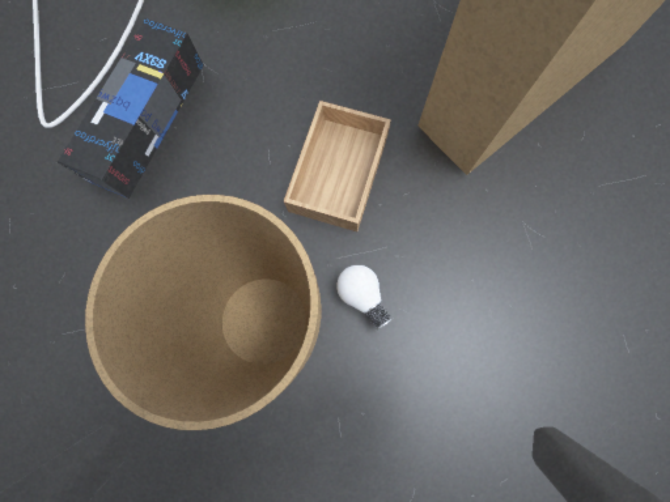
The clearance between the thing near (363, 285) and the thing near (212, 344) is 0.6 inches.
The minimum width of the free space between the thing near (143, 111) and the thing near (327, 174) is 3.6 inches.
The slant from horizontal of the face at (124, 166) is 90°.
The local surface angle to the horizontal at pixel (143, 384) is 89°.
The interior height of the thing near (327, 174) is 0.6 inches.
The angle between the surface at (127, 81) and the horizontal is 0°.
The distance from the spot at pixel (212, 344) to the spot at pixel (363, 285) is 3.4 inches.
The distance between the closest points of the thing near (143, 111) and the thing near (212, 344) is 3.3 inches.
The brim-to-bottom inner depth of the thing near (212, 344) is 4.1 inches.
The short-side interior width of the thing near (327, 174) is 1.6 inches.
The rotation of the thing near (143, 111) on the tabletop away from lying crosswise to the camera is 67°.
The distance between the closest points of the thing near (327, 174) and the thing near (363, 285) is 0.9 inches.
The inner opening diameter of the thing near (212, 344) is 2.8 inches.
